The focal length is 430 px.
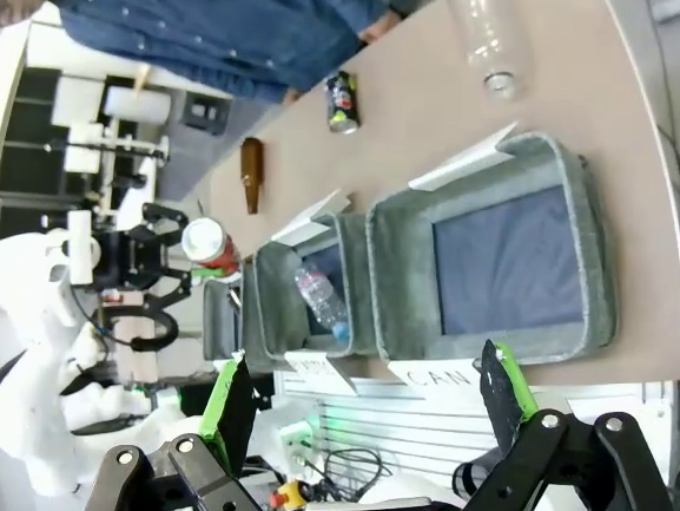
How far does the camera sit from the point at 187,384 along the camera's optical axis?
199.6 cm

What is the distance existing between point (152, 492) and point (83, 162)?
5.602 m

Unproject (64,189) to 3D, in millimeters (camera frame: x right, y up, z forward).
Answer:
(-3884, 940, 5155)

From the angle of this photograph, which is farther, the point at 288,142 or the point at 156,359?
the point at 156,359

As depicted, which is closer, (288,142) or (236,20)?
(236,20)

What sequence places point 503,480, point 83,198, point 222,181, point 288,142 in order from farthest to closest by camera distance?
point 83,198, point 222,181, point 288,142, point 503,480

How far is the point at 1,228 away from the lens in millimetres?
4504

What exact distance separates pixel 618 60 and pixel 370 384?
2.547 feet

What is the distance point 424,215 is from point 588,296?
0.298 m

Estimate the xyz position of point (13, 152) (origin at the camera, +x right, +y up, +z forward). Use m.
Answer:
(-4.551, 1.443, 4.652)

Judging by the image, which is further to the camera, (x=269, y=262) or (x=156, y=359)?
(x=156, y=359)

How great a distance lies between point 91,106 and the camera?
501.0cm

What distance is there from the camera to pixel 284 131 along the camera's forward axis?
3.181 ft

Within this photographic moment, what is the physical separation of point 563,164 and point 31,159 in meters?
6.505

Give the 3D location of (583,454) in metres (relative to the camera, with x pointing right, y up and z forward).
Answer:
(0.060, -0.049, 0.086)

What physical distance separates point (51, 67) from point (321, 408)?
6.202m

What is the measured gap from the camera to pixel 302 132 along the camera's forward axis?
2.981 feet

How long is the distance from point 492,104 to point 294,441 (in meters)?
0.893

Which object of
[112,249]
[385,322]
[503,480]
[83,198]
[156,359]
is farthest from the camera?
[83,198]

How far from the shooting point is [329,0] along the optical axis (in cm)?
73.4

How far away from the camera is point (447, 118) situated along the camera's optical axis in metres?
0.598

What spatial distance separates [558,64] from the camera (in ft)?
1.486

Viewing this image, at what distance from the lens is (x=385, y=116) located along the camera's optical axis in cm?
70.3
